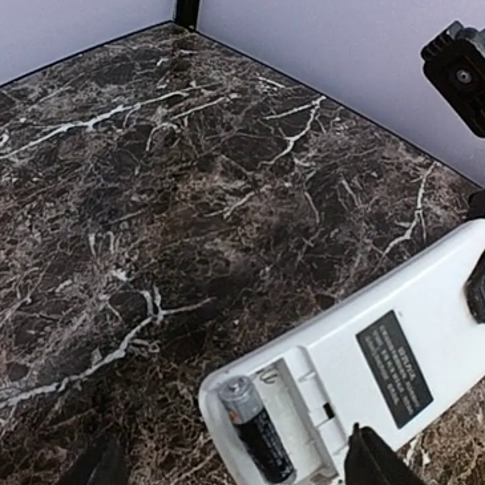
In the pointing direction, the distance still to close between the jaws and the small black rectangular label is 4 cm.
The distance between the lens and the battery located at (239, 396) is 12 cm.
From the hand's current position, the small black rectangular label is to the right.
